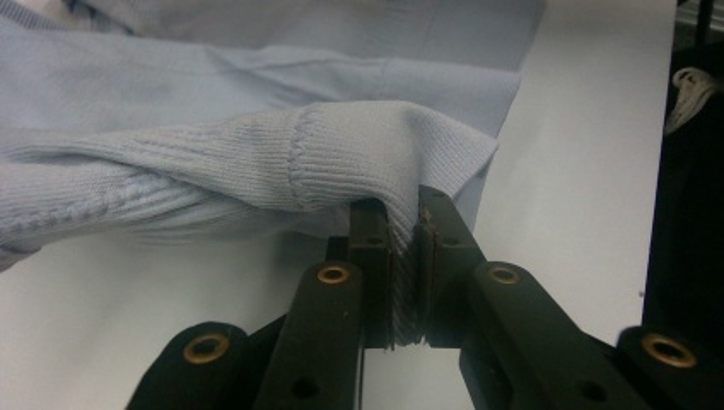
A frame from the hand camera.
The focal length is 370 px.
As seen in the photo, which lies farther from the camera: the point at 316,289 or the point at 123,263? The point at 123,263
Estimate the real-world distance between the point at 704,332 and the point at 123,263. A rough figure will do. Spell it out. Twenty-eight centimetres
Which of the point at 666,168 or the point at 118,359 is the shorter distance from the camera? The point at 118,359
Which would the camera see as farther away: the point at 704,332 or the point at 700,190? The point at 700,190
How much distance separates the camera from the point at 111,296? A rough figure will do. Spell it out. Nineteen centimetres
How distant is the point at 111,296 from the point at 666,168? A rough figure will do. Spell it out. Thirty-one centimetres
